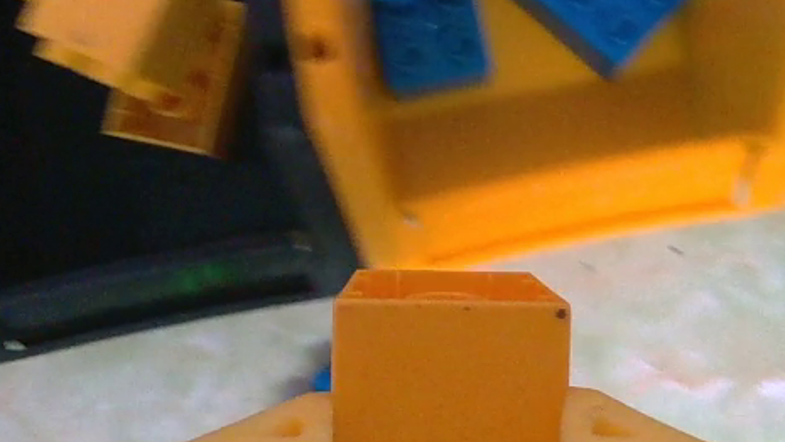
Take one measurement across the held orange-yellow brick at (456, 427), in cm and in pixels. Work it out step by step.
Physical size ≈ 2.8 cm
Opposite edges: (332, 425), (560, 430)
Apparent size = √((560 − 332)² + (430 − 425)²) = 228 px
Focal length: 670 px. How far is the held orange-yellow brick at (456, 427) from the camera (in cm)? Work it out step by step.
Distance from the camera = focal length × physical size ÷ apparent size = 670 × 2.8 ÷ 228 = 8.2 cm
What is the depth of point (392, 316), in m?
0.082
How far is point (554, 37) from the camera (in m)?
0.220
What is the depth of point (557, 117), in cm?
21.8
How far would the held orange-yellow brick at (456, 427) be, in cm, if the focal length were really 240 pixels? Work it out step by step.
Distance from the camera = focal length × physical size ÷ apparent size = 240 × 2.8 ÷ 228 = 2.9 cm
